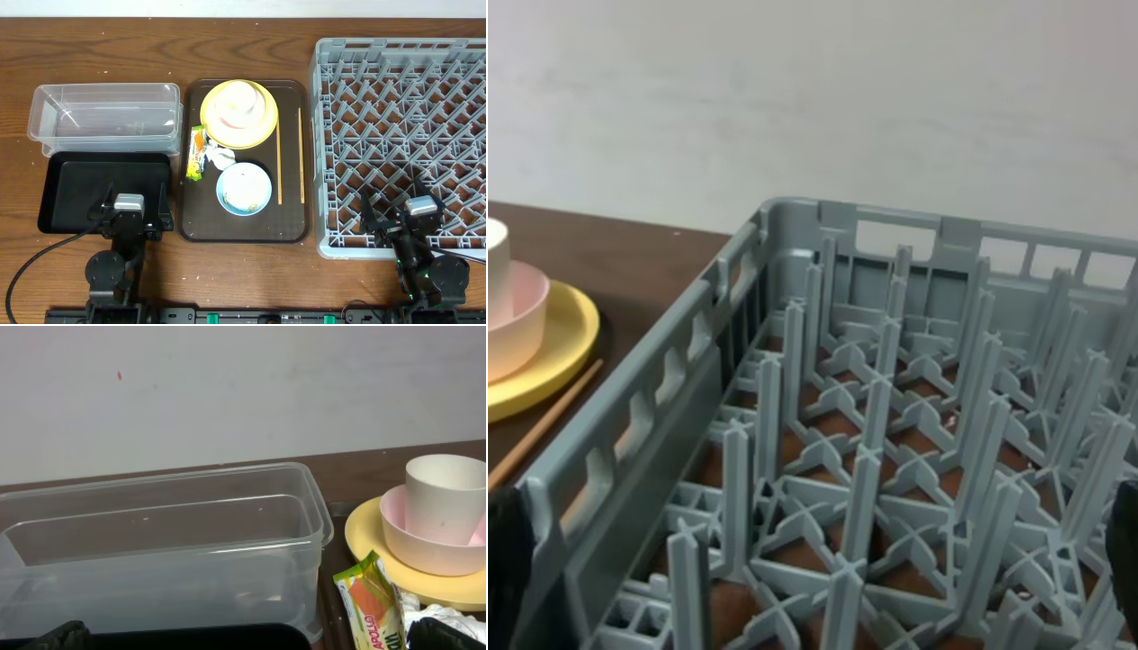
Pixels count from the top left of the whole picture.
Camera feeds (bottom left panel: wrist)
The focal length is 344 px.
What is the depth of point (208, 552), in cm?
22.2
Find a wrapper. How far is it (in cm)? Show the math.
Location: (378, 632)
Endpoints: (354, 640), (403, 627)
Span in the image = sqrt((403 - 354)^2 + (640 - 627)^2) = 51 px
Actual span ≈ 3.9 cm
Distance = focal length * actual span / span in the image = 344 * 3.9 / 51 = 26.3 cm
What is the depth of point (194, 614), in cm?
25.7
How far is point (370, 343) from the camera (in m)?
0.510
